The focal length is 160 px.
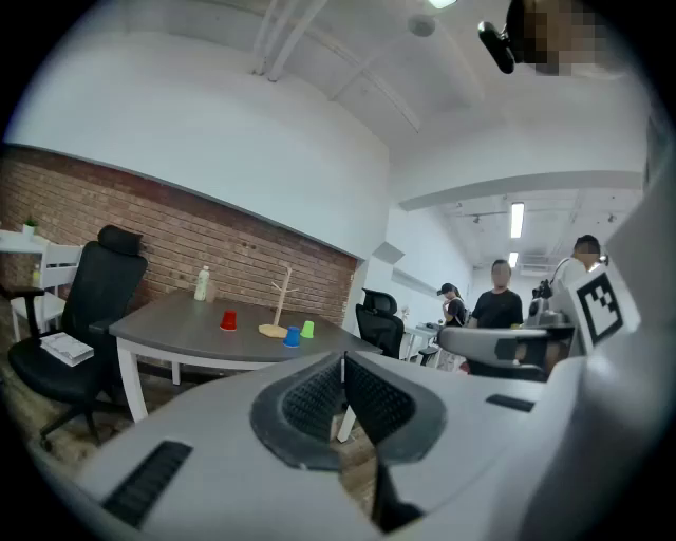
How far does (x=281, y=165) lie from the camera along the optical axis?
1.121m

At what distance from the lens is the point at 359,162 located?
5.262ft

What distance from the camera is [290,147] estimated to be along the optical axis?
3.770ft

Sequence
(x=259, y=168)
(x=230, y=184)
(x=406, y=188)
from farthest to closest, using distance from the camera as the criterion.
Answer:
(x=406, y=188) > (x=259, y=168) > (x=230, y=184)

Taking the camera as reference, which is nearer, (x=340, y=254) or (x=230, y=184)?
(x=230, y=184)

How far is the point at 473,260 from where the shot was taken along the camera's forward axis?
436.6cm

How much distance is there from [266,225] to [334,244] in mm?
613

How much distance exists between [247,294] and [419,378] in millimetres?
1338

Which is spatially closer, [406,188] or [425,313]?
[406,188]

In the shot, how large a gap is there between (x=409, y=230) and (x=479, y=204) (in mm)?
1637

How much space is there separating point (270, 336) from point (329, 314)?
97.1cm

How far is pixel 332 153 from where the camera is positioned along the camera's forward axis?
1395mm

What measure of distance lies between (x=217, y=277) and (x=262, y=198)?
68.3 centimetres

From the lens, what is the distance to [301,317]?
1.242 meters

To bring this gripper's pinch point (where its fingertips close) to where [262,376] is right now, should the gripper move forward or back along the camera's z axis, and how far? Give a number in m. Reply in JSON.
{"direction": "back", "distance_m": 0.034}

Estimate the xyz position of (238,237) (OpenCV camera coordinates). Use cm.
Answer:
(-78.1, -25.4, 110.0)

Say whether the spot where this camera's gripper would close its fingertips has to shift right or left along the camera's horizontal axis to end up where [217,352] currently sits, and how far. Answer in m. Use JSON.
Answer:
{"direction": "left", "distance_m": 0.401}

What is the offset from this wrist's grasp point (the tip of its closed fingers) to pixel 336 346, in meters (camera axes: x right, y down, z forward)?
(-0.023, 0.345, 0.676)

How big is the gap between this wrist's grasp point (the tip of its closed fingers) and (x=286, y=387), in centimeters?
5.6

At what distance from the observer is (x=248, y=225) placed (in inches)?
44.94

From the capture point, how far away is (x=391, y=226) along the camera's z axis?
160.1 cm

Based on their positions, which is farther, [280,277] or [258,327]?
[280,277]

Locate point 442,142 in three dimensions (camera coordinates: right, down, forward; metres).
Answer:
(1.177, -1.469, 1.342)

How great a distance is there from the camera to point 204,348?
39.3 cm

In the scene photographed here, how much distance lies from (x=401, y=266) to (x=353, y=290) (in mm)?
813

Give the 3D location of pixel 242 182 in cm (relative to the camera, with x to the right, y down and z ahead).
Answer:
(-70.2, -63.8, 96.7)

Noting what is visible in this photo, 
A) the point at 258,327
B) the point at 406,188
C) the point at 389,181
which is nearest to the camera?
the point at 258,327
